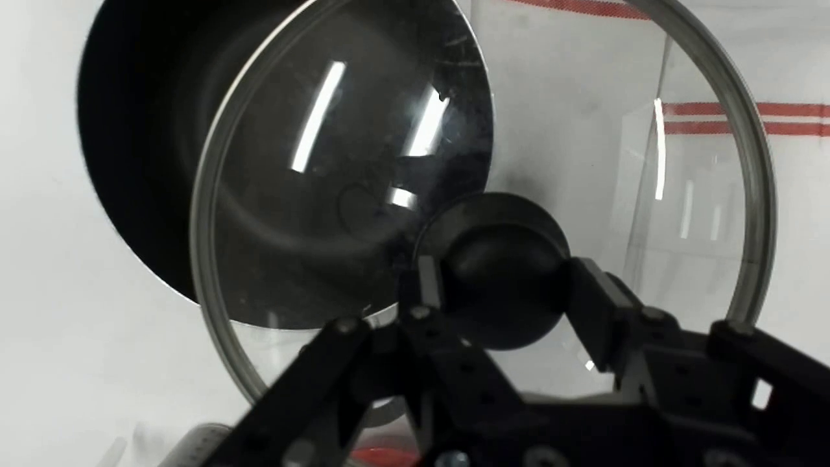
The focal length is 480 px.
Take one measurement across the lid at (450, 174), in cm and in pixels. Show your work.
Real size ≈ 24.4 cm
Edges: (192, 215), (761, 125)
Apparent size = √((761 - 192)² + (215 - 125)²) = 576 px
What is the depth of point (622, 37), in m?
0.361
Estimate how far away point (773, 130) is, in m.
0.376
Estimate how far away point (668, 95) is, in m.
0.371
